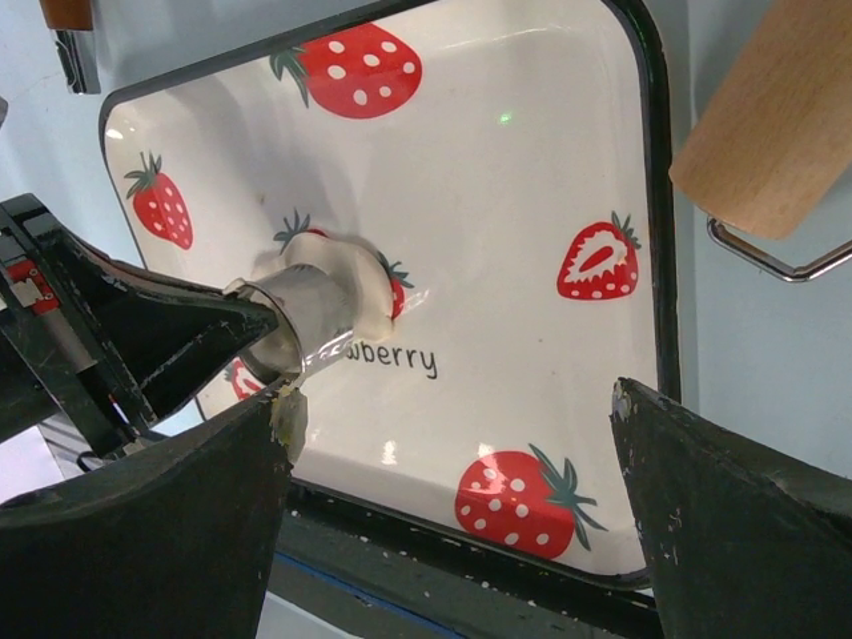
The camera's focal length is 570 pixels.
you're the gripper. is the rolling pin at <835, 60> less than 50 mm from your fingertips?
nope
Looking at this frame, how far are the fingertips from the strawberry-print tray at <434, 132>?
13.3 cm
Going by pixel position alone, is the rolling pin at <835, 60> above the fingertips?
yep
